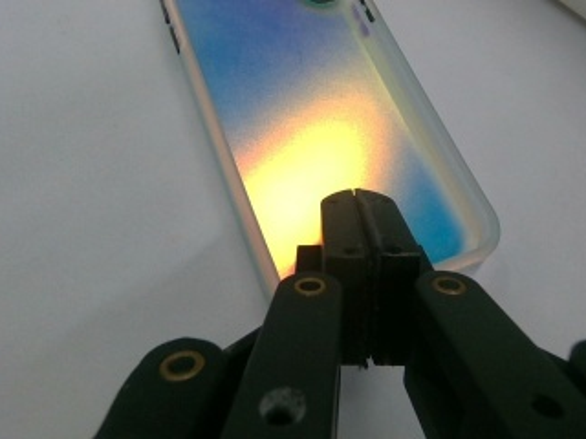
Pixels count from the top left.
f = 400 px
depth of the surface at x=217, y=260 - 11 centimeters
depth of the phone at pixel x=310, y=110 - 13 centimeters
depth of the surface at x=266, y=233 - 11 centimeters
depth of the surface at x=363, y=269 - 8 centimeters
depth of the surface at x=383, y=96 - 14 centimeters
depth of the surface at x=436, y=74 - 15 centimeters
